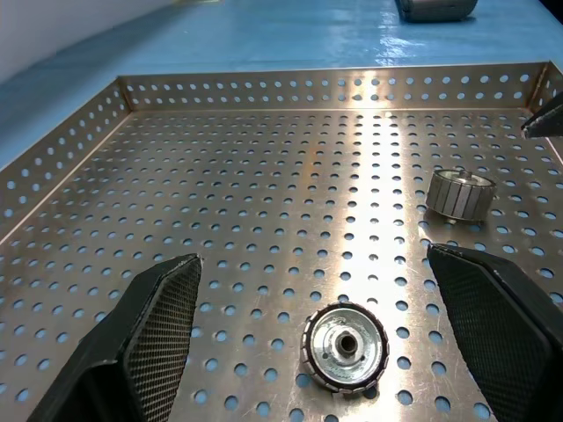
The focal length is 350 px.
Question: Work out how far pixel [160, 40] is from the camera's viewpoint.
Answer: 0.614 m.

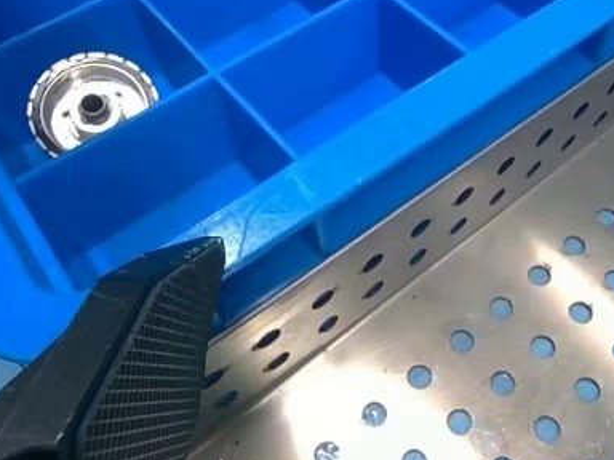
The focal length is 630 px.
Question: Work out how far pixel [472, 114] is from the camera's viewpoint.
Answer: 0.138 m.

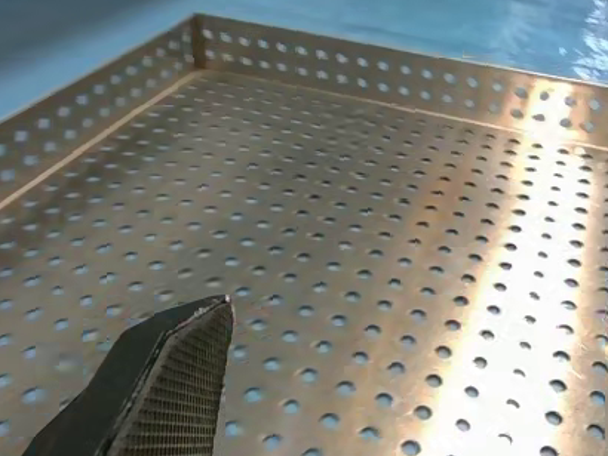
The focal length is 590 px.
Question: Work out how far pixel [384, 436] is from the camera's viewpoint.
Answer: 0.206 m.

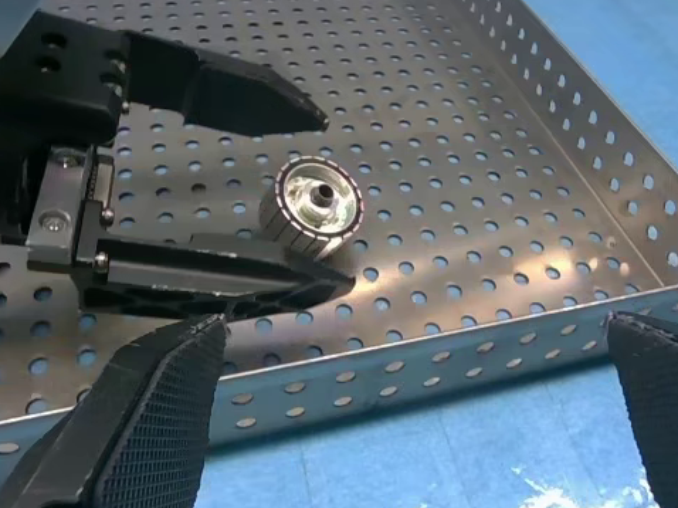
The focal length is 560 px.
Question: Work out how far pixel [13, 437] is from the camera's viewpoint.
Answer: 0.140 m.

